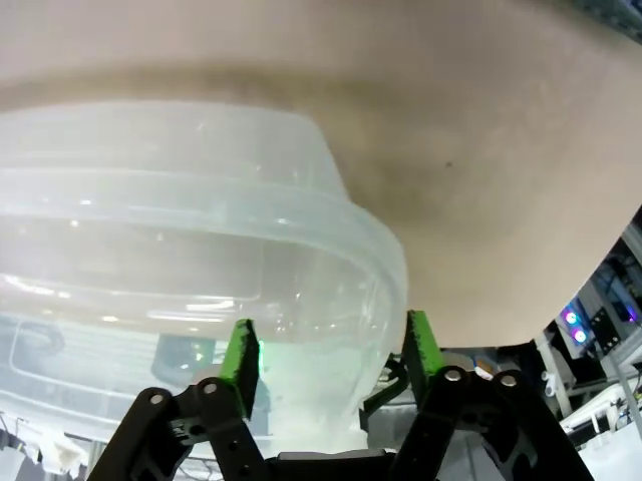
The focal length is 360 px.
> Report the depth value at the spot at (384, 220). (Unit: cm)
About 20.5 cm.
> how far away is the spot at (519, 131) from the camera in this shot
(Unit: cm)
About 16.6 cm.
> Give the depth of the spot at (498, 261) relative to the camera. (Unit: cm)
About 23.4 cm.
